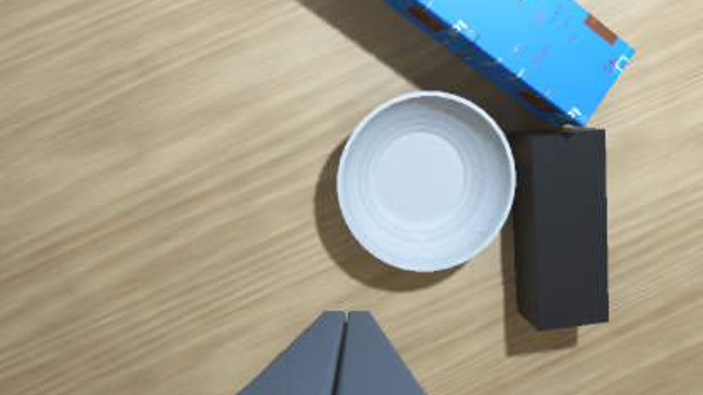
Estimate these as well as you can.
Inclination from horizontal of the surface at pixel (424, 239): 45°
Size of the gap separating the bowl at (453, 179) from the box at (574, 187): 0.8 cm
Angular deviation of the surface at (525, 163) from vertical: 2°
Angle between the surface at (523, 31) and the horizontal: 0°
